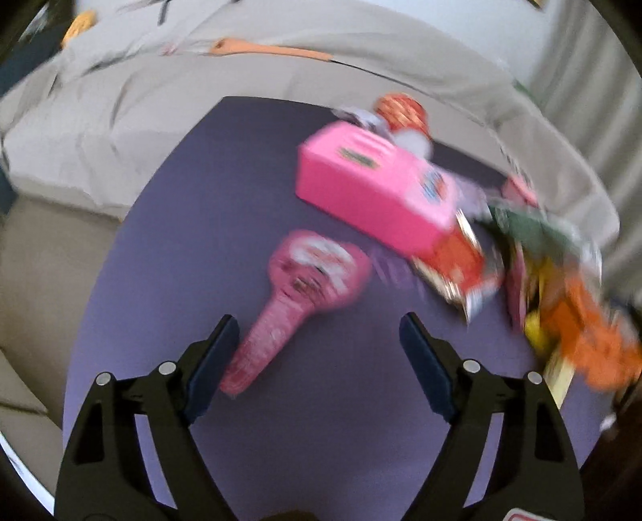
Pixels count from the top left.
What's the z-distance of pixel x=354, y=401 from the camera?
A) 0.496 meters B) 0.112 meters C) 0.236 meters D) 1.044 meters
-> B)
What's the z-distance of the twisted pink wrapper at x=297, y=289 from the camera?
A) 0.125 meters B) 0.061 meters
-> A)
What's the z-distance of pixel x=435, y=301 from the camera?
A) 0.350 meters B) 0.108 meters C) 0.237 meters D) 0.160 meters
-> D)
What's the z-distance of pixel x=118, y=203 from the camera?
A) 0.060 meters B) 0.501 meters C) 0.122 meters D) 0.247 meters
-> B)
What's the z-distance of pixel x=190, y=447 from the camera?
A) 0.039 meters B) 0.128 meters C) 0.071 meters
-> A)
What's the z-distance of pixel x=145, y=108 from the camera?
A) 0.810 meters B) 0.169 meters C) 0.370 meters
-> C)
